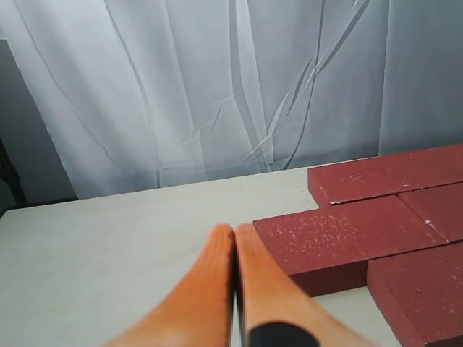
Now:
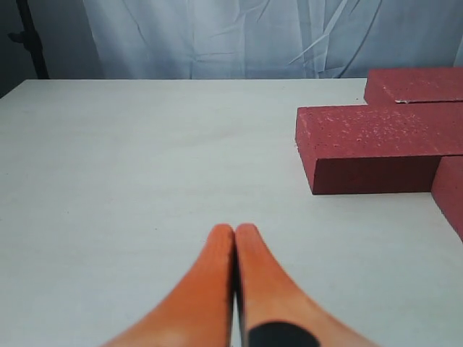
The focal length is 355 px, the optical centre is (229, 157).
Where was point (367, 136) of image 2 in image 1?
[310, 246]
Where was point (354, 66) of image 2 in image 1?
[297, 156]
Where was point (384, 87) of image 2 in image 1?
[321, 187]
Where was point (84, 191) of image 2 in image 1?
[78, 336]
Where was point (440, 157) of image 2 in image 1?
[367, 261]
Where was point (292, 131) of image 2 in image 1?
hidden
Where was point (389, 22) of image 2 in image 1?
[319, 120]
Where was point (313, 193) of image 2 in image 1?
hidden
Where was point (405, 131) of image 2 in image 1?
[339, 236]
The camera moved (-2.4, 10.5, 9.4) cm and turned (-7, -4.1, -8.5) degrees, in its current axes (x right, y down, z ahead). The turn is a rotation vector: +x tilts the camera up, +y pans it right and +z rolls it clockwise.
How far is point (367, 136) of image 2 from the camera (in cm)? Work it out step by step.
In image 1: (310, 246)
Lens distortion: small
Without the rotation = (310, 246) rotated by (7, 4.1, 8.5) degrees = (324, 215)
Parallax in y = 215 − 136 = 79 px
Pixels from centre = 215 − 157 = 58 px
Depth = (focal length × move down − pixels from centre × move ahead) / parallax = (355 × 10.5 − 58 × 9.4) / 79 = (3727.5 − 545.2) / 79 = 3182.3 / 79 = 40.3 cm
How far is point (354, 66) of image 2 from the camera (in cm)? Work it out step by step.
In image 1: (297, 156)
Lens distortion: small
Without the rotation = (297, 156) rotated by (7, 4.1, 8.5) degrees = (327, 124)
Parallax in y = 124 − 66 = 58 px
Pixels from centre = 124 − 157 = -33 px
Depth = (focal length × move down − pixels from centre × move ahead) / parallax = (355 × 10.5 − (-33) × 9.4) / 58 = (3727.5 − (-310.2)) / 58 = 4037.7 / 58 = 69.6 cm
